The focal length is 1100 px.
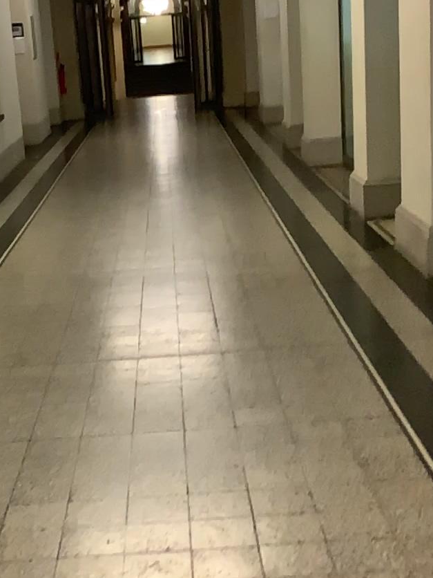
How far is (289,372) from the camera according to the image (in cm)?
483

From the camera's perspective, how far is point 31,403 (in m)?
4.64

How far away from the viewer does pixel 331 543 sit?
3.27 metres

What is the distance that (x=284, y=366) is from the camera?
4.90 metres

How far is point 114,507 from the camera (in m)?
3.60
